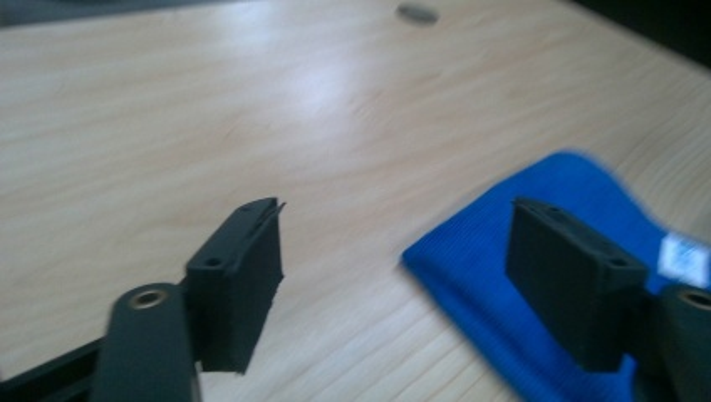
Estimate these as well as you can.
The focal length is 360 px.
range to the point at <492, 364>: 16.7 centimetres.
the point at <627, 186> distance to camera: 26.6 centimetres.
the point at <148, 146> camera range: 22.4 centimetres.
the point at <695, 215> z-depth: 25.7 centimetres.
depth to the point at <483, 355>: 17.0 centimetres.
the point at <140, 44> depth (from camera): 29.2 centimetres.
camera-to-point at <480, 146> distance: 27.0 centimetres.
